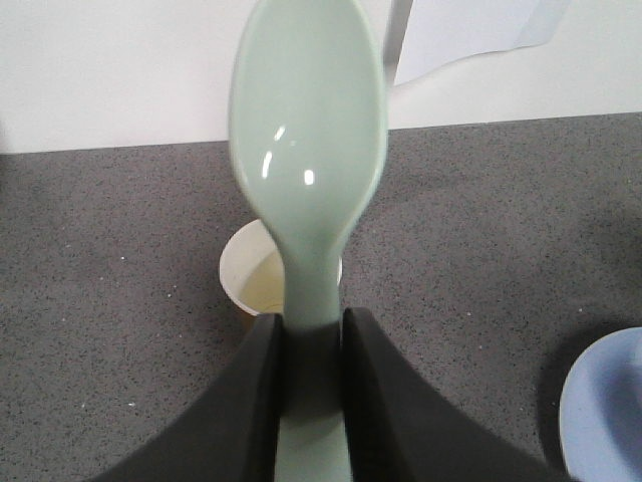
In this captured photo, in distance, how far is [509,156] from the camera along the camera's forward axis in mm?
598

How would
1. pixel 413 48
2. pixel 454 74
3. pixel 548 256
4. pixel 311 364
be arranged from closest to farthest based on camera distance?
pixel 311 364 < pixel 413 48 < pixel 548 256 < pixel 454 74

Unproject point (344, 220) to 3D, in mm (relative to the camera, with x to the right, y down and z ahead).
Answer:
(8, 0, 119)

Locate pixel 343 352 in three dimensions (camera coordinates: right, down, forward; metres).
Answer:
(0.007, 0.029, 0.108)

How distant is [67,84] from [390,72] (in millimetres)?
336

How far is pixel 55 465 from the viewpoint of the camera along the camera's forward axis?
0.378 m

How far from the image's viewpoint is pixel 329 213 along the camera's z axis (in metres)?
0.120

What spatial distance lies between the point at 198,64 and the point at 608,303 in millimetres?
471

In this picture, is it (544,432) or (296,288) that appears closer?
(296,288)

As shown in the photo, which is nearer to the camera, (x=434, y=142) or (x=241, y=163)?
(x=241, y=163)

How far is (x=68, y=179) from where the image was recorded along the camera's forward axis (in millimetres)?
544

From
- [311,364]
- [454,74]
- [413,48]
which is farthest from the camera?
[454,74]

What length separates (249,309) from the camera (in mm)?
341

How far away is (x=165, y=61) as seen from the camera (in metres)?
0.504

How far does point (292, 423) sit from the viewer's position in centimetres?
10.8

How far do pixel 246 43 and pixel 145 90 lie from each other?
0.443 metres

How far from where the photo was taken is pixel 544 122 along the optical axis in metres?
0.637

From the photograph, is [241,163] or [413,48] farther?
[413,48]

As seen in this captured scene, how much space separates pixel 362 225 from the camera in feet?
1.731

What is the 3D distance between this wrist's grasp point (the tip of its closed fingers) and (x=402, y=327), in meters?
0.357

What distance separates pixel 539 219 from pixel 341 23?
19.04 inches

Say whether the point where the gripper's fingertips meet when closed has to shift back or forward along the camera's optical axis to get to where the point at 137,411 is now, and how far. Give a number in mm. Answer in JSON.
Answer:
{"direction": "forward", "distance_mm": 284}

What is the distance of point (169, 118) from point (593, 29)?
47.3cm

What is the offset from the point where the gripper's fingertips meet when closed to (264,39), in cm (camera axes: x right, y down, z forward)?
(-1.2, -7.6, 0.7)

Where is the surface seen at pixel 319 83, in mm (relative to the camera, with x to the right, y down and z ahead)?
(2, -35, 129)

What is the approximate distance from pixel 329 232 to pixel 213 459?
0.064m

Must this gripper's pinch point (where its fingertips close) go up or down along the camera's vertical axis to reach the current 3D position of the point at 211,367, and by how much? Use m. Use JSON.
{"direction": "down", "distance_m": 0.098}
